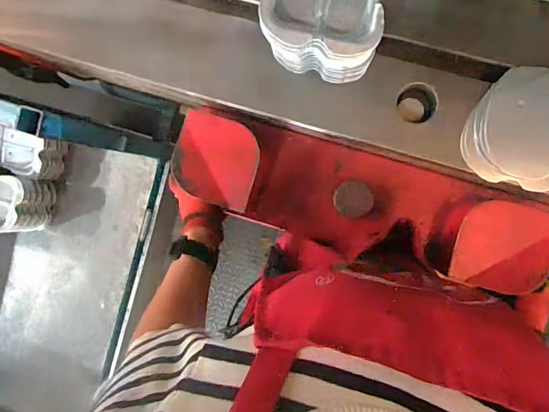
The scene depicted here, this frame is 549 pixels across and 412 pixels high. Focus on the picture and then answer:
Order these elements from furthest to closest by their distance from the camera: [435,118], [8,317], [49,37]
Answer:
1. [8,317]
2. [49,37]
3. [435,118]

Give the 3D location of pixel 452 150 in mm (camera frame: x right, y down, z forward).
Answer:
(244, -75, 571)

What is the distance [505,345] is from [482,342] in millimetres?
18

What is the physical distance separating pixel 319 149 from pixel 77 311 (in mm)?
766

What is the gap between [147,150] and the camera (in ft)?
2.88

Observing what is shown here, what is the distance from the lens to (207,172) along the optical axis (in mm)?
596

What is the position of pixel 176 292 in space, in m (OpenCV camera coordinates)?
(-0.122, 0.107, 0.535)

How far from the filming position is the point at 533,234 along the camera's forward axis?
51.4 centimetres

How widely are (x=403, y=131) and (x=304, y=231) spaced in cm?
21.1

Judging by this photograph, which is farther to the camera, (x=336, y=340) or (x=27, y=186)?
(x=27, y=186)

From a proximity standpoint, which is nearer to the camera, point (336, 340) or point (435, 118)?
point (336, 340)

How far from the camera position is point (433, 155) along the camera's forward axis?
0.58 m

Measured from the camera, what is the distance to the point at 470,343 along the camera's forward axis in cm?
27.5

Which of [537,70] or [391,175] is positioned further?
[391,175]

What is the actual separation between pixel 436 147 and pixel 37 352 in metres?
1.03

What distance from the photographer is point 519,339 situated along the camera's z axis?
11.27 inches

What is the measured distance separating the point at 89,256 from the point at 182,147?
603 mm

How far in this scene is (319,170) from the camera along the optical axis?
650 millimetres

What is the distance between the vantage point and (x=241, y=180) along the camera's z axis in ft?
1.95

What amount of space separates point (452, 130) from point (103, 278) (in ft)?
2.80

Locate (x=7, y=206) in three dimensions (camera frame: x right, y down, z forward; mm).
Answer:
(-572, 2, 939)

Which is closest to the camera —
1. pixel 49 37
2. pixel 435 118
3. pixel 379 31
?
pixel 379 31

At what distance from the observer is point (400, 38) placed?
22.04 inches
